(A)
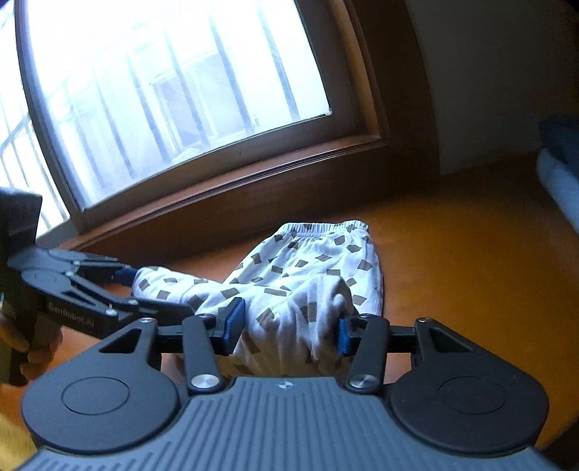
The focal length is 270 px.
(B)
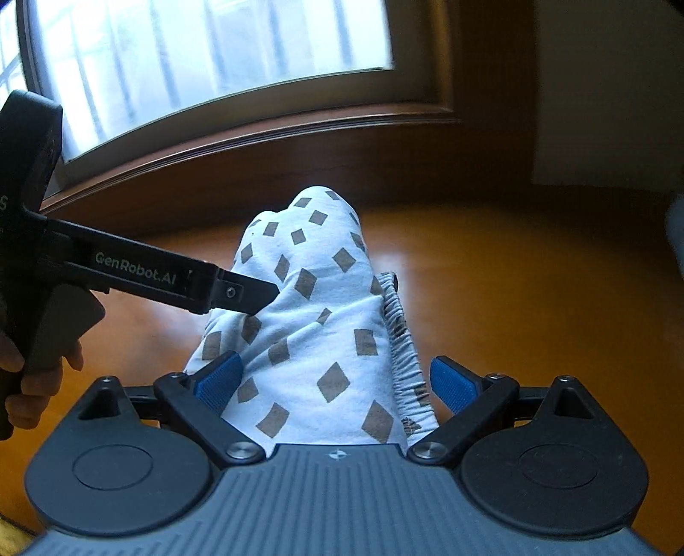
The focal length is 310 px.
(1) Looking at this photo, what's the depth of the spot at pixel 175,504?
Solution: 0.038 meters, roughly.
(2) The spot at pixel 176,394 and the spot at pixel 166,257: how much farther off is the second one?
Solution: The spot at pixel 166,257 is farther by 0.054 meters.
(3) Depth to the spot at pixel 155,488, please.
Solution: Depth: 0.040 meters.
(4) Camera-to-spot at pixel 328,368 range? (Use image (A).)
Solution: That's 0.118 meters.
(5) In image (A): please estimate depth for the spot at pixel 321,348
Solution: That's 0.114 meters.
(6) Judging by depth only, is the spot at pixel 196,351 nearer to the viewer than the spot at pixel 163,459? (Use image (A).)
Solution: No
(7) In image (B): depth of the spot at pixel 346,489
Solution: 0.047 meters.
